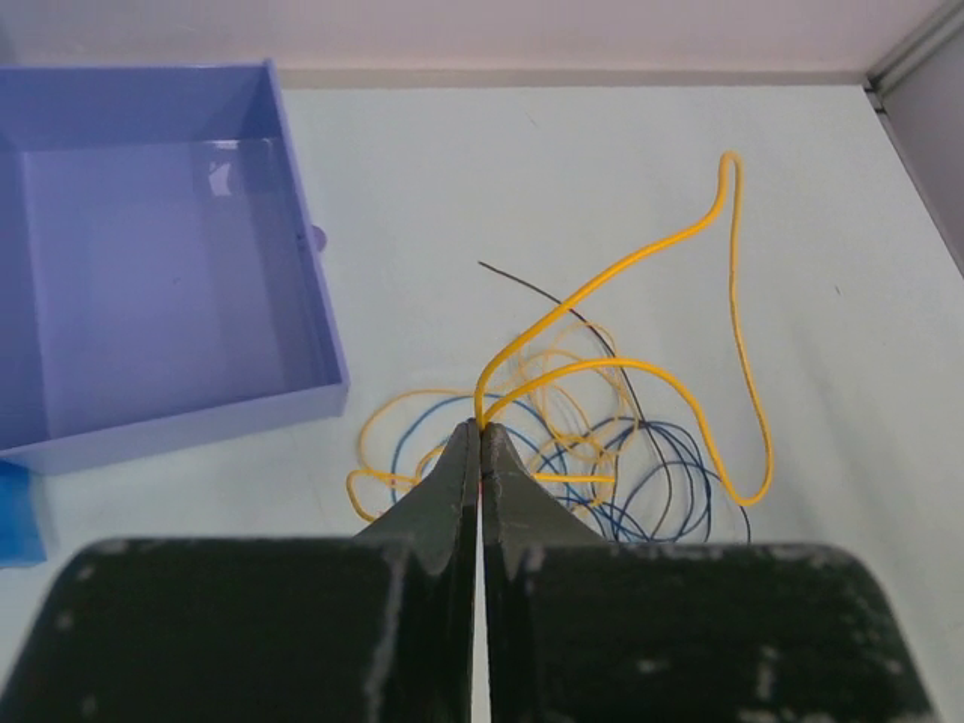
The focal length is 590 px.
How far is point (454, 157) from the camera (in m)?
0.48
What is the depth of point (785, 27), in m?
0.59
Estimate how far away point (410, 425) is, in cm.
39.6
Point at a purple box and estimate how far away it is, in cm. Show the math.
Position in the image: (169, 323)
Opposite edges: (168, 68), (174, 448)
Span in pixels = sqrt((174 - 168)^2 + (448 - 68)^2) = 380 px
True span ≈ 23.3 cm
Distance from the camera = focal length * true span / span in pixels = 590 * 23.3 / 380 = 36.2 cm
